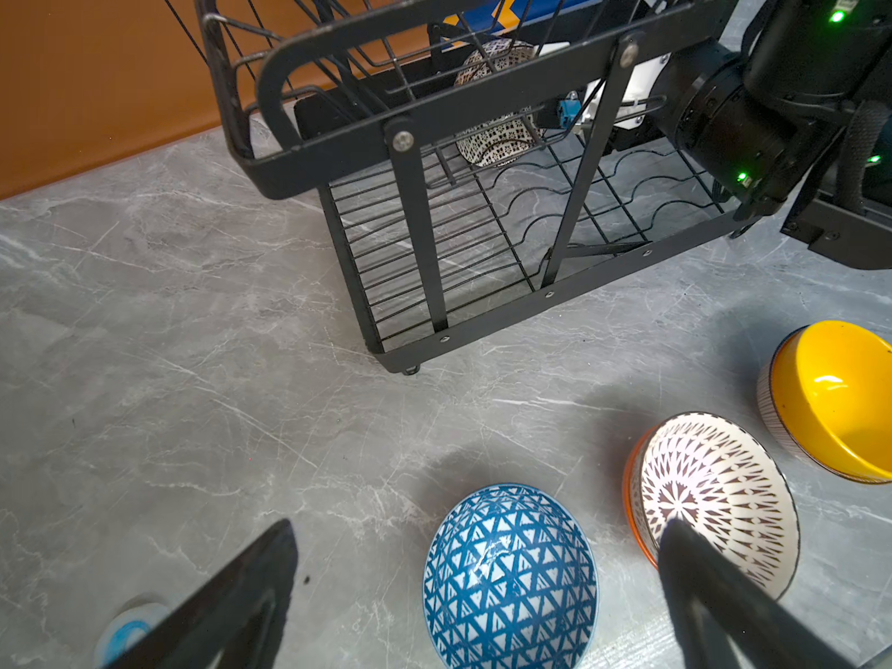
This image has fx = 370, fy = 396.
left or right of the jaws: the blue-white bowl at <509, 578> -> Pretty sure it's right.
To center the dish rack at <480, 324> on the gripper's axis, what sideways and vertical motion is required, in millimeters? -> Shift 2 millimeters left and 50 millimeters down.
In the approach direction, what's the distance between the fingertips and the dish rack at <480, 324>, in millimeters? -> I'd say 218 millimeters.
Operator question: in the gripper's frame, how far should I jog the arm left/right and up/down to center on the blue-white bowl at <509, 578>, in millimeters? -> Shift 21 millimeters right and 202 millimeters down.
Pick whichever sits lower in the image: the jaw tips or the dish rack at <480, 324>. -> In the image, the jaw tips appear lower than the dish rack at <480, 324>.
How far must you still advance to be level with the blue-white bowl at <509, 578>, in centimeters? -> It's 11.3 centimeters.
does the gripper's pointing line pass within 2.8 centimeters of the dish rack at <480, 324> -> no
